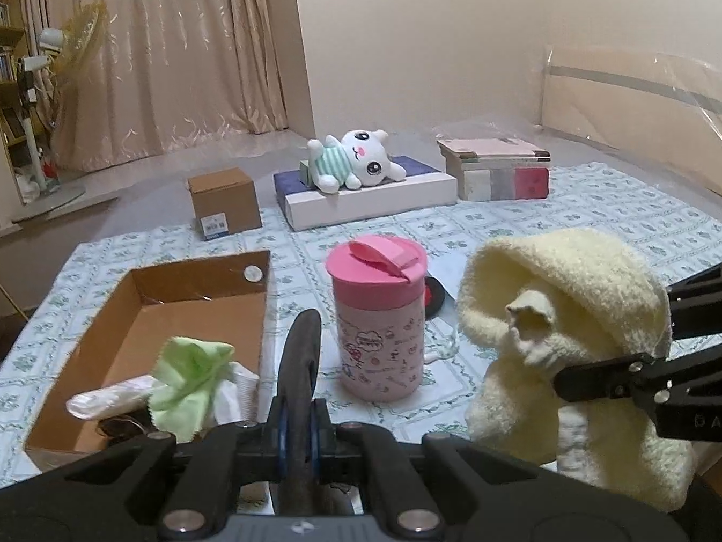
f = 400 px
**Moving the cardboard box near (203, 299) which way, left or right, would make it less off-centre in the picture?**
right

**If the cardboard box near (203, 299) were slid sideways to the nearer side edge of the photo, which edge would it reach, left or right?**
left

